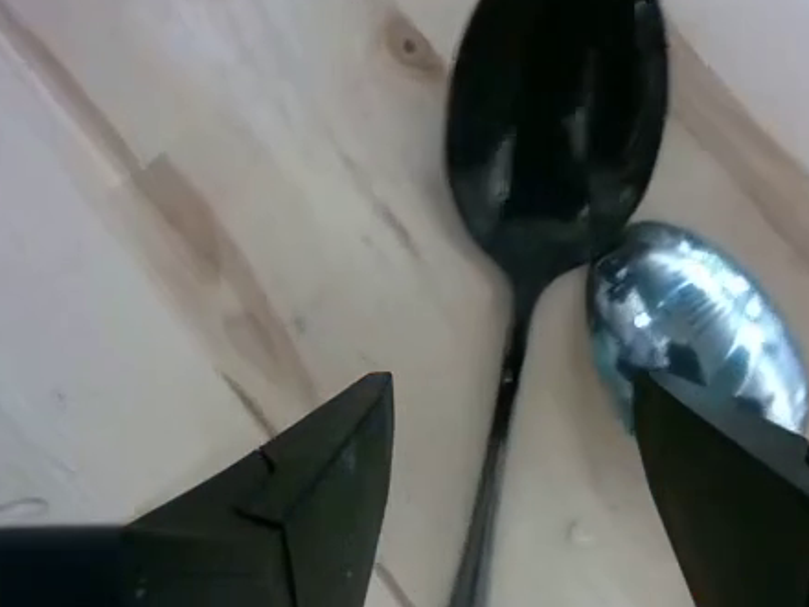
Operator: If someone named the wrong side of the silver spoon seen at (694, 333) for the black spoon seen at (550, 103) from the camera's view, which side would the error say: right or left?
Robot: right
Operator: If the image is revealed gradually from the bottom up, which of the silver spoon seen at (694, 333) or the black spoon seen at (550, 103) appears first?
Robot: the silver spoon
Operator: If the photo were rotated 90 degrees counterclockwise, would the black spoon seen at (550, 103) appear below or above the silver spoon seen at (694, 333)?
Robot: below
